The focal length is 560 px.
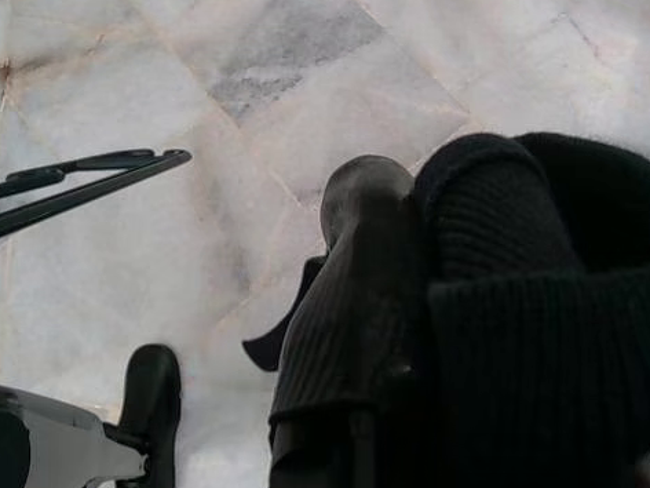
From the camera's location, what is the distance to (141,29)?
2.695ft

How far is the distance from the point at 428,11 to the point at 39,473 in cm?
66.0

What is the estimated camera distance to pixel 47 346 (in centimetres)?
76.1

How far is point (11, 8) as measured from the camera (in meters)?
0.883

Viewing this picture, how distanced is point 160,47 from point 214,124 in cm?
15.3

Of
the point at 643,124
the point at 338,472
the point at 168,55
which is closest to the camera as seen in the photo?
the point at 338,472

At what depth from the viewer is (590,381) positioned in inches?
2.70

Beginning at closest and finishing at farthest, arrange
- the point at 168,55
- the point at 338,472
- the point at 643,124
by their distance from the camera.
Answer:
the point at 338,472
the point at 643,124
the point at 168,55

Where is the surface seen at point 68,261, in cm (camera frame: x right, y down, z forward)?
(-34.1, 2.2, 77.8)

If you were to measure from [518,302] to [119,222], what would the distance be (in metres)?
0.762

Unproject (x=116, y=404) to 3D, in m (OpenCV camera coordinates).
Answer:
(-0.255, 0.197, 0.721)

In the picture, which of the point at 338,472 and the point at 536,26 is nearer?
the point at 338,472

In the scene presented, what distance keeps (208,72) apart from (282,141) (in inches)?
6.10

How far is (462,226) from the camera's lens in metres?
0.065

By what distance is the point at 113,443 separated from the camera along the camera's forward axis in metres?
0.571

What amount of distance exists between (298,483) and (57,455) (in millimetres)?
455

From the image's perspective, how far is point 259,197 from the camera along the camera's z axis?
0.729 m

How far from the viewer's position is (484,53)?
0.702 m

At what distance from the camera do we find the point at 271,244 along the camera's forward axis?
71.3cm

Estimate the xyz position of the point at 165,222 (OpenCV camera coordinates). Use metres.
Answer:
(-0.207, -0.028, 0.752)

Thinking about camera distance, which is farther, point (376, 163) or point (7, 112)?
point (7, 112)

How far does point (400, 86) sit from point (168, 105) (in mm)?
322
